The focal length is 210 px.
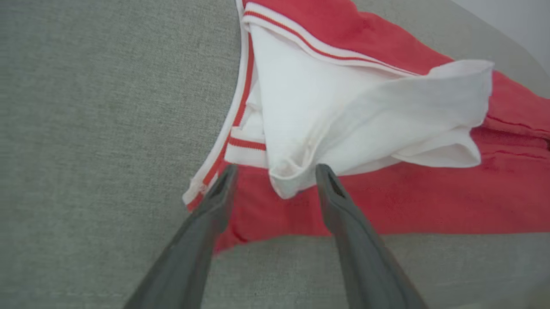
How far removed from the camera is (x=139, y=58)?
110 millimetres

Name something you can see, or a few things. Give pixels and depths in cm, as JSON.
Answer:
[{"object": "white sleeve", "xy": [343, 112], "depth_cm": 10.4}]

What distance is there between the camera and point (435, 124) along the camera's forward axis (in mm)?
109

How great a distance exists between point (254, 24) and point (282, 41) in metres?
0.02

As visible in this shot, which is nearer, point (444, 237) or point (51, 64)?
point (51, 64)

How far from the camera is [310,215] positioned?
0.404 feet

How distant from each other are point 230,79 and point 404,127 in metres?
0.10

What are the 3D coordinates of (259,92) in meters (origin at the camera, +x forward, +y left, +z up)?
(0.113, 0.007, 0.031)

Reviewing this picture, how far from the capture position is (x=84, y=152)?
0.10 metres

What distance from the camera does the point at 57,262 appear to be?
0.289ft

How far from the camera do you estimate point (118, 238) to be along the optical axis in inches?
3.77

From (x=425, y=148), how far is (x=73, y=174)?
0.569 feet

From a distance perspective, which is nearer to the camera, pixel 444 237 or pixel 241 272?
pixel 241 272

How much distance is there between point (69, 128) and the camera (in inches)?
3.72

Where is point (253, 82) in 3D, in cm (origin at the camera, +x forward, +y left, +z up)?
(11.9, 1.0, 3.8)

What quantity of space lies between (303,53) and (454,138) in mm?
93

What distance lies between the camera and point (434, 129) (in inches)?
4.32
